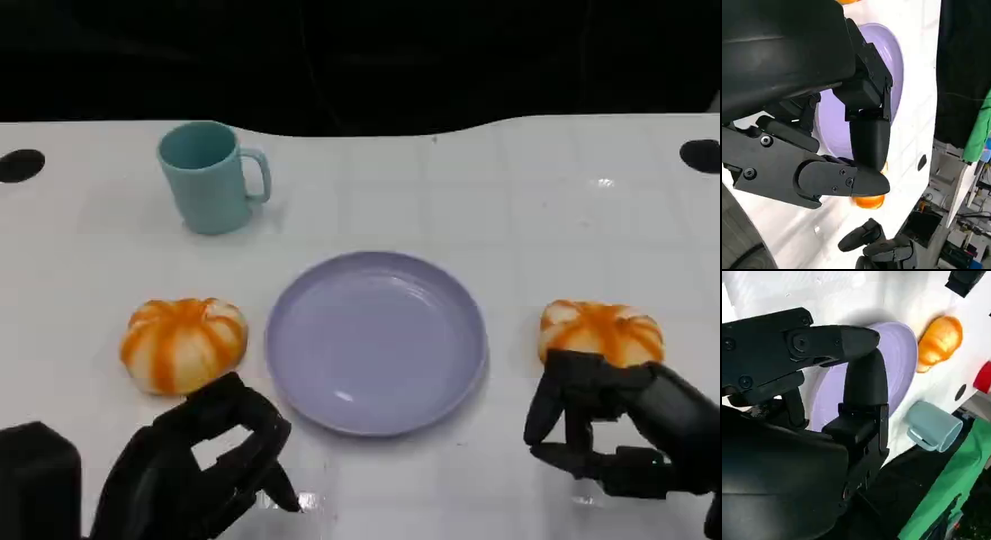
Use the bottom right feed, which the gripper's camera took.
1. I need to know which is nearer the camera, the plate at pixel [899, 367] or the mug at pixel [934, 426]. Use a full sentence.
Out of the plate at pixel [899, 367] and the mug at pixel [934, 426], closest to the camera is the plate.
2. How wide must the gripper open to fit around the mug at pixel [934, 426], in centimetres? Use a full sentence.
The mug at pixel [934, 426] is approximately 11.4 centimetres in width.
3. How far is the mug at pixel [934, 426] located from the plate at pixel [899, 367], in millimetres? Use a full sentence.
The actual distance between the mug at pixel [934, 426] and the plate at pixel [899, 367] is close to 169 millimetres.
